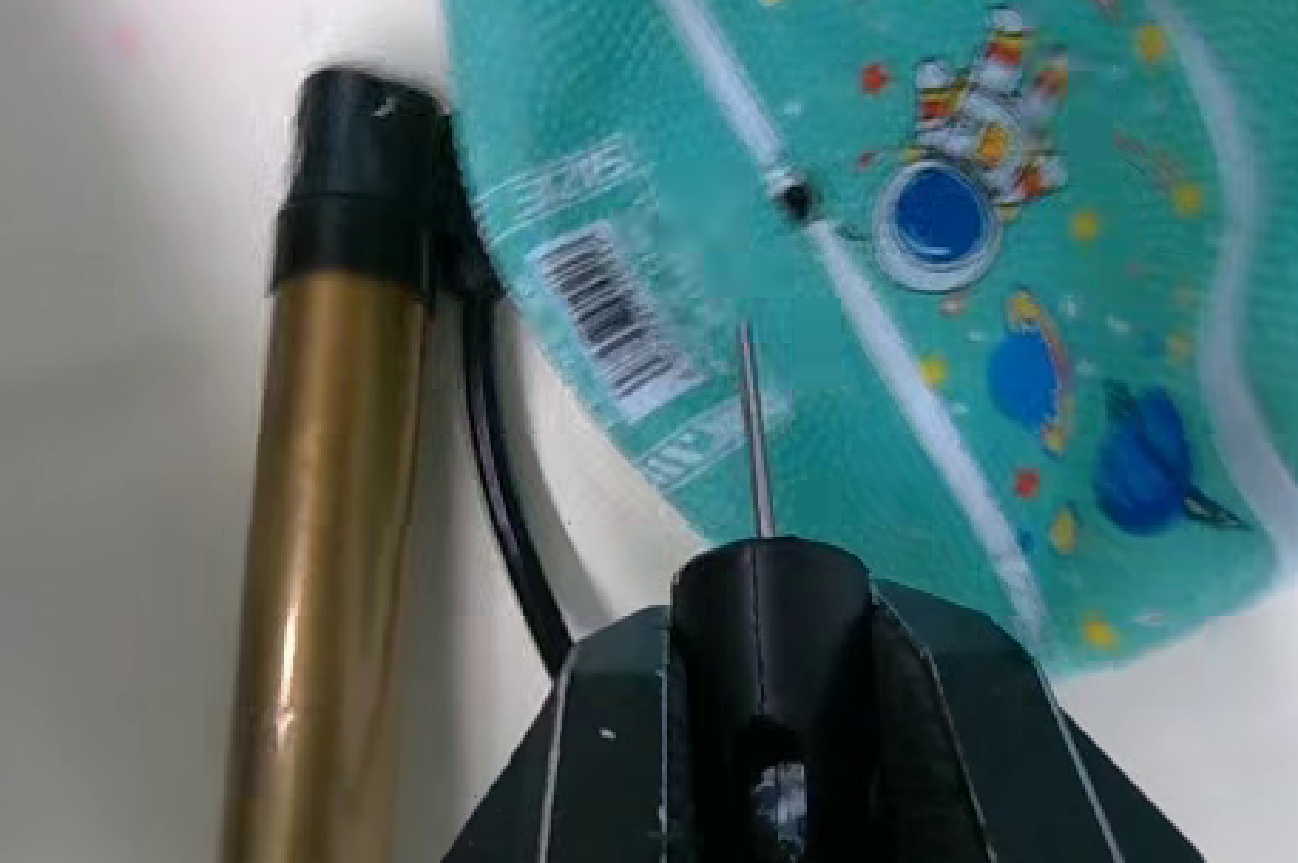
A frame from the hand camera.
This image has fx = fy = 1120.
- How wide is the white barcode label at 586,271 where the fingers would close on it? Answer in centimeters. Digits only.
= 1.3
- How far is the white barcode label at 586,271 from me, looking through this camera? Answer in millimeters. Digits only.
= 171
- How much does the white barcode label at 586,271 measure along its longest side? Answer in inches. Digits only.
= 1.2
